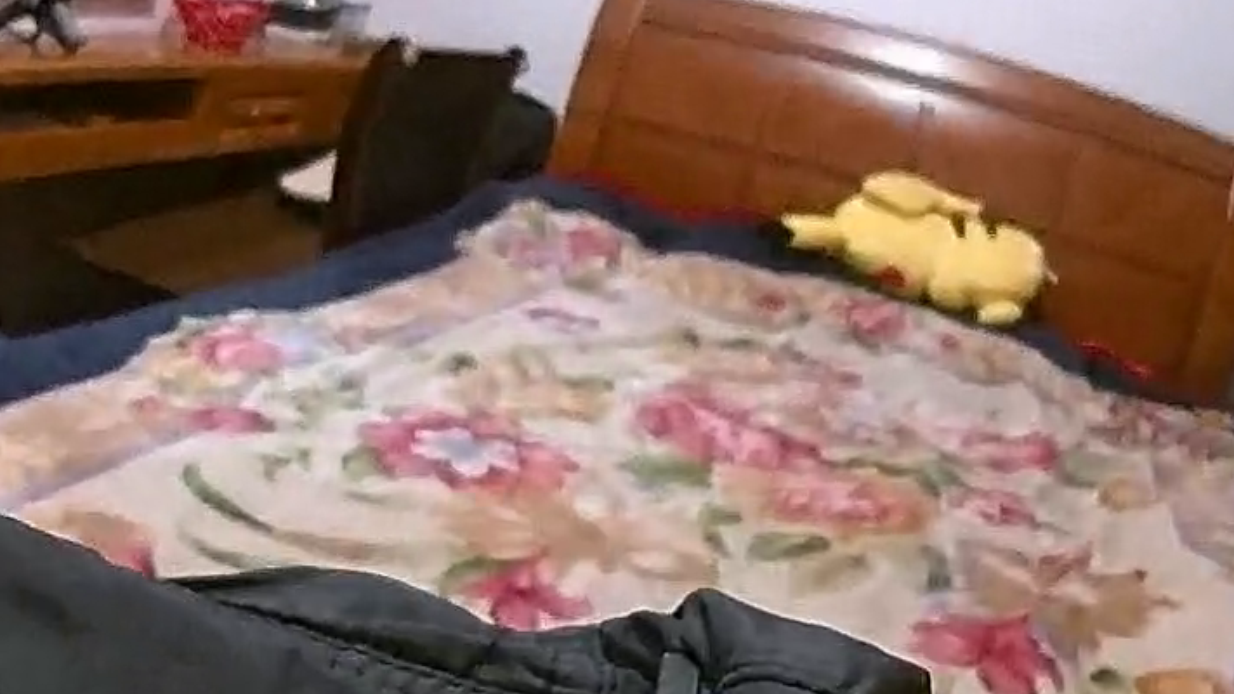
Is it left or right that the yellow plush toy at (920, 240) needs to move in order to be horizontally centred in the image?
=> left
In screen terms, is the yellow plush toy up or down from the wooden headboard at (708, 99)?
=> down
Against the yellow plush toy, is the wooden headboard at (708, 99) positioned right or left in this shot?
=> left
